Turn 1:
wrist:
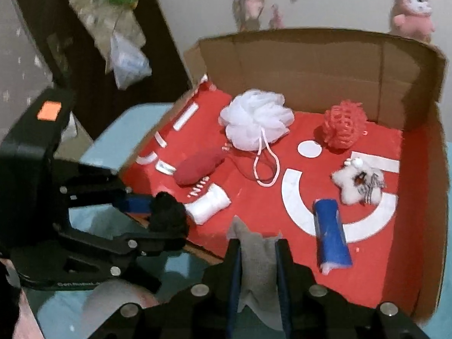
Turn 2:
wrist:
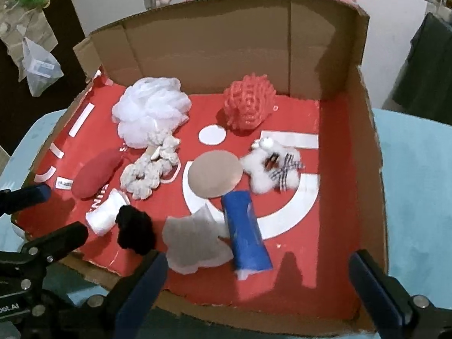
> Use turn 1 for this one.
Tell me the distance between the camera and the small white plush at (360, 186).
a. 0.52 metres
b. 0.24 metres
b.
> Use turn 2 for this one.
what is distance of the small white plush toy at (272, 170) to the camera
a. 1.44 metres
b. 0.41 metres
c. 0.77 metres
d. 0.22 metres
d.
